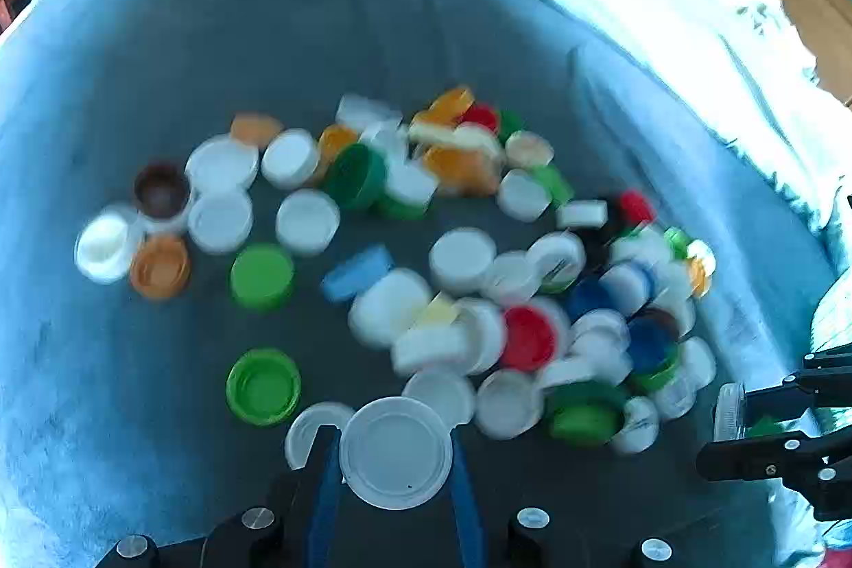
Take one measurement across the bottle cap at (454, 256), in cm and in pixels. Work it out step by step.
Real span ≈ 2.6 cm
Edge pixels: (433, 245), (485, 272)
Apparent span = sqrt((485 - 433)^2 + (272 - 245)^2) = 59 px
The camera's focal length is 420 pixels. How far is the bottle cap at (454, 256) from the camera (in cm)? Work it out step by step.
Depth = focal length * real span / apparent span = 420 * 2.6 / 59 = 18.5 cm
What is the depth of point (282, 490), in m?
0.086
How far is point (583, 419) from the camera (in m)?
0.165
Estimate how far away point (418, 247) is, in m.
0.192
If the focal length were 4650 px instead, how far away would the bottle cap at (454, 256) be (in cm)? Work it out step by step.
Depth = focal length * real span / apparent span = 4650 * 2.6 / 59 = 204.9 cm
